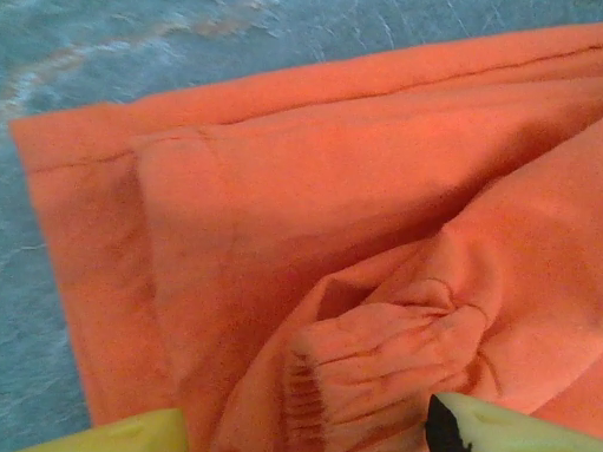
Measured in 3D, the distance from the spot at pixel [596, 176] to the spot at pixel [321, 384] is 86 mm.
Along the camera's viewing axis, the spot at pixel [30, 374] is 122 mm out.
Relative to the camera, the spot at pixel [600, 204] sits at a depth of 115 mm.
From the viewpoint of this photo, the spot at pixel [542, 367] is 106 mm away.
